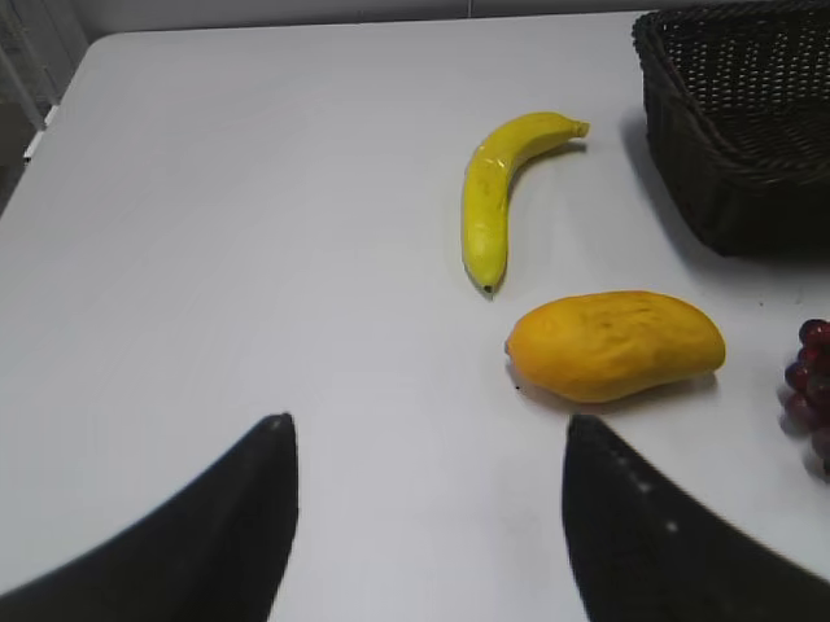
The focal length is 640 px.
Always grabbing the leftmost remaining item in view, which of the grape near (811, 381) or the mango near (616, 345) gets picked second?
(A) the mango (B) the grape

(B)

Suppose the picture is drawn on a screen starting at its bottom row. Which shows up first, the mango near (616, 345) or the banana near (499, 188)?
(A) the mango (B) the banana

(A)

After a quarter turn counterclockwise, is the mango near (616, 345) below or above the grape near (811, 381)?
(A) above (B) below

(B)

